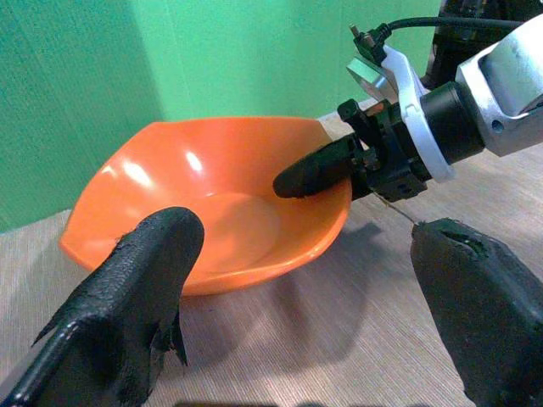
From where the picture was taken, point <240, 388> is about 0.19 m away.
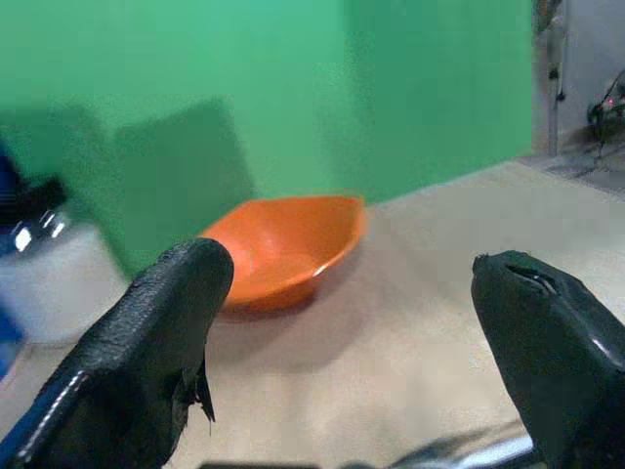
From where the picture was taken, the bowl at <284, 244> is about 0.46 m away.
